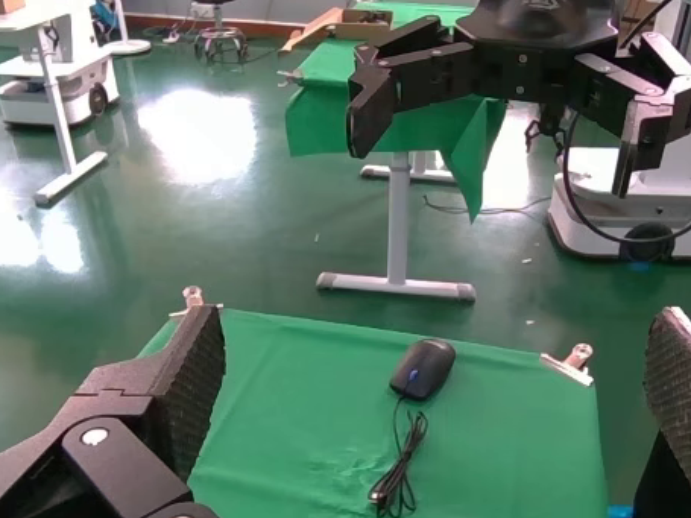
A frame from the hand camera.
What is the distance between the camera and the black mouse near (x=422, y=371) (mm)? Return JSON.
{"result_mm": 837}

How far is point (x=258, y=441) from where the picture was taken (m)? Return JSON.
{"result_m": 0.759}

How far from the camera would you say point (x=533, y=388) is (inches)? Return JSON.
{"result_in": 32.8}

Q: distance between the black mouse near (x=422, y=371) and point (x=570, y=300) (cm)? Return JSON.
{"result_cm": 183.6}

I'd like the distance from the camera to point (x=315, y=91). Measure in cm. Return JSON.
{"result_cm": 193.8}

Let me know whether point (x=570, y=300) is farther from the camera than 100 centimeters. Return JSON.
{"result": true}

